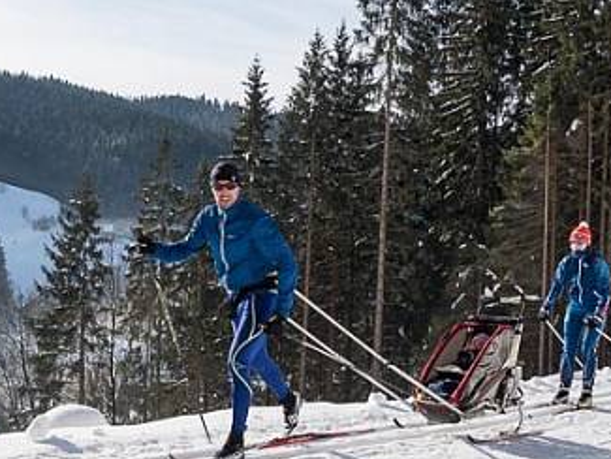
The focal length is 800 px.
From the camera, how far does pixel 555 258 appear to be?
83.6 ft

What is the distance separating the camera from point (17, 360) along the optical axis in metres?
39.9

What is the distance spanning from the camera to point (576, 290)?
980 cm

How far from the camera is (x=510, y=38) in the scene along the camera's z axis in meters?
33.3

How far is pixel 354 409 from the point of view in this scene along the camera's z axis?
903 cm

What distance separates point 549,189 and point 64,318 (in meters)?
20.5

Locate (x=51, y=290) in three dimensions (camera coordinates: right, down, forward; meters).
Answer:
(-11.12, 2.67, 34.33)

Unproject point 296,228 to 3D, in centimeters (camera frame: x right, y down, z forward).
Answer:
(-43, -3, 3116)

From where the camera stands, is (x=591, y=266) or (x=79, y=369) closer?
(x=591, y=266)

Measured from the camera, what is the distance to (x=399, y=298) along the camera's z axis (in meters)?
32.2

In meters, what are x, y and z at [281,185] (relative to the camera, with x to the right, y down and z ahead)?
(-1.04, -1.77, 32.22)

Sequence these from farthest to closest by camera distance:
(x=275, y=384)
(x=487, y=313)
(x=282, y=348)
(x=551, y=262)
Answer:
(x=282, y=348) > (x=551, y=262) > (x=487, y=313) > (x=275, y=384)

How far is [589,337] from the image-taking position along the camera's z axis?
9.86 meters

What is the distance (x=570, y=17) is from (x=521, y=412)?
20.8m

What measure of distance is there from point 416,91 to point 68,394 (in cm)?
2082

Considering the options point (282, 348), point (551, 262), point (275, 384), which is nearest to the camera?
point (275, 384)

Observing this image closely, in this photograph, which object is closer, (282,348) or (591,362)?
(591,362)

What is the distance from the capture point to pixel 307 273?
2925cm

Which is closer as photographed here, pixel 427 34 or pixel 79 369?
pixel 427 34

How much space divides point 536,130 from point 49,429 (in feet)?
71.1

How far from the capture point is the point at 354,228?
32.4m

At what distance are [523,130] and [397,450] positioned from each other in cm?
2504

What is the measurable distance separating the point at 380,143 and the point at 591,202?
7286 mm
